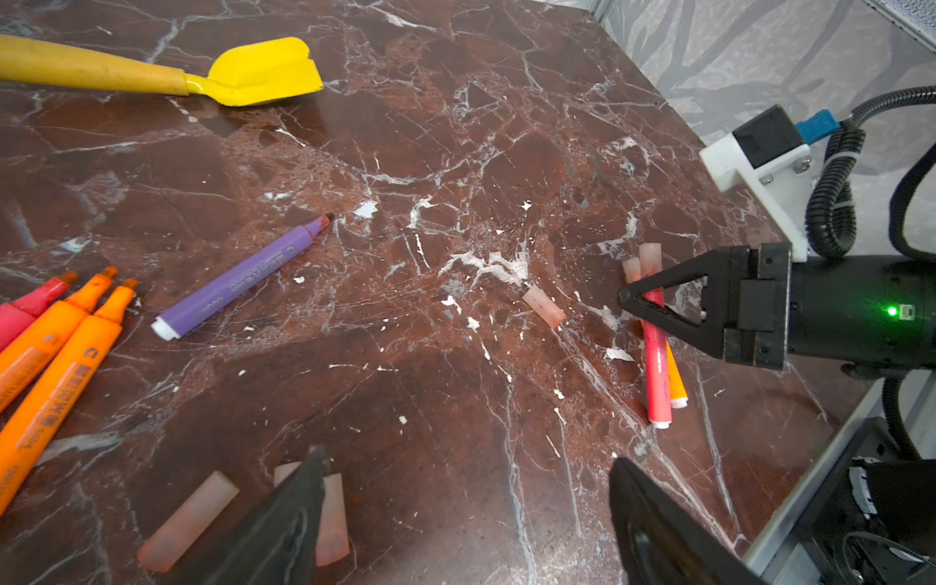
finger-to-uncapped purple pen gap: 18.8 centimetres
